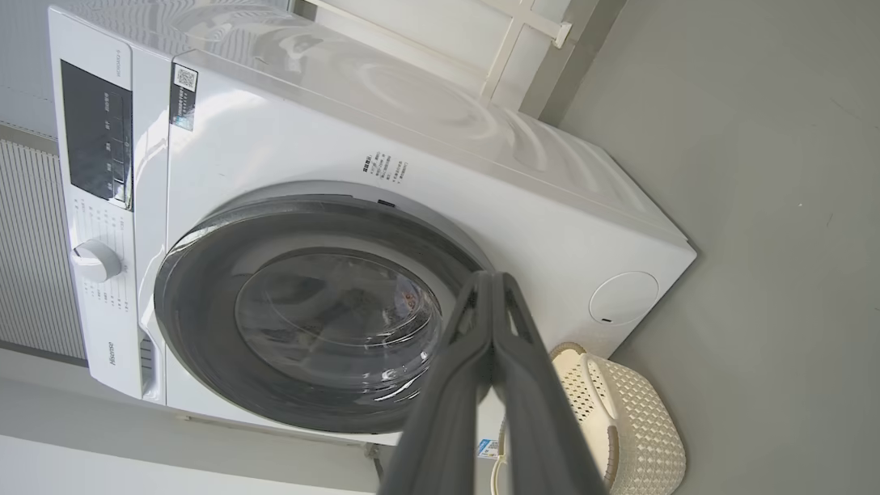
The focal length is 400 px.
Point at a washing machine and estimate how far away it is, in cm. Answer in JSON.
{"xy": [302, 184], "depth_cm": 43.5}
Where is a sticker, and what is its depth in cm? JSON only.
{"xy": [186, 76], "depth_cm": 37.7}
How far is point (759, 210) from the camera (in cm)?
49.9
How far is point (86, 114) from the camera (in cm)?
39.7
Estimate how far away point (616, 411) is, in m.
0.462
